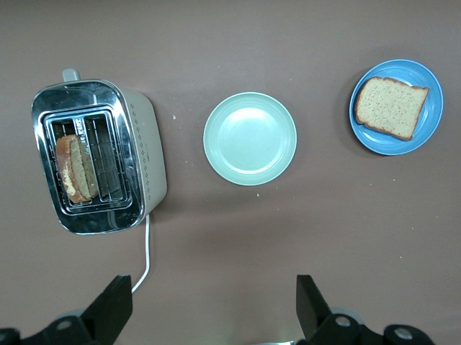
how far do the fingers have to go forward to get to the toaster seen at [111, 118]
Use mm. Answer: 279
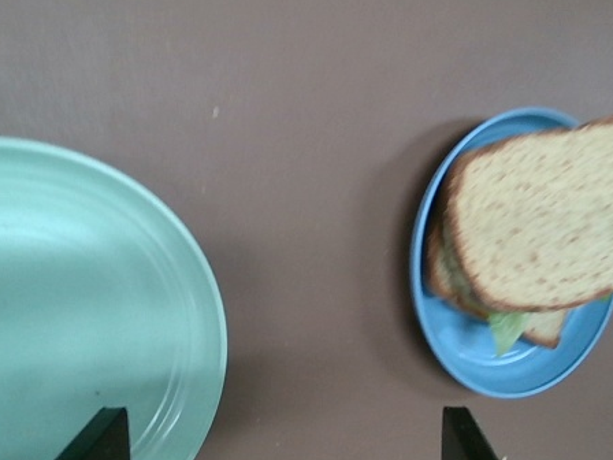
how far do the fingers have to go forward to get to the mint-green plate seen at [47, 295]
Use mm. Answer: 84
